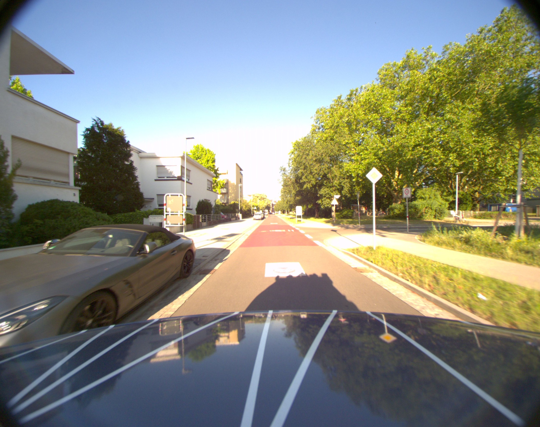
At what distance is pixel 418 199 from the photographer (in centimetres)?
2509

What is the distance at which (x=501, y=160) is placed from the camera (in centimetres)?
1932

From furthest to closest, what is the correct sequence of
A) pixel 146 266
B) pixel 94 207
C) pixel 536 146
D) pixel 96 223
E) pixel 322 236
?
pixel 536 146, pixel 94 207, pixel 322 236, pixel 96 223, pixel 146 266

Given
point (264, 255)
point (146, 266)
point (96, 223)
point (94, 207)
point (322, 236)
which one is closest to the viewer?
point (146, 266)

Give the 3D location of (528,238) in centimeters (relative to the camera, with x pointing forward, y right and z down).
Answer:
(606, 822, 72)

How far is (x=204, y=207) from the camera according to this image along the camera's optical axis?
21204 millimetres

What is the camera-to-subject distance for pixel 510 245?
233 inches

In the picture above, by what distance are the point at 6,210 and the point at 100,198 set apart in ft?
25.2

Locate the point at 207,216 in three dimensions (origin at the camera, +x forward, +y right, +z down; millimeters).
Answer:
(21427, -7172, 47)

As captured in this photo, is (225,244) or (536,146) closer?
(225,244)

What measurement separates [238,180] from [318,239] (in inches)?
1888

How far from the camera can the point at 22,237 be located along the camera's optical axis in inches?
263

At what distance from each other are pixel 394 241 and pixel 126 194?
17.1 metres

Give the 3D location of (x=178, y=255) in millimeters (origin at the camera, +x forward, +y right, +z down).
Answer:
(4246, -2077, 892)

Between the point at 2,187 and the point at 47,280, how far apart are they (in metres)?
6.66

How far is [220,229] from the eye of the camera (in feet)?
57.4

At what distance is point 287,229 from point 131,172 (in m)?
12.8

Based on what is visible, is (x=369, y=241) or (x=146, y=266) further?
(x=369, y=241)

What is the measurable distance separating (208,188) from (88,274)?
28.6 m

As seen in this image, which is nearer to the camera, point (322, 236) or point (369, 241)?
point (369, 241)

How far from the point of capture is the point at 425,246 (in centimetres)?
734

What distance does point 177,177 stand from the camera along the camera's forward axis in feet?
65.8

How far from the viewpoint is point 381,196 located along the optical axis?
156 ft
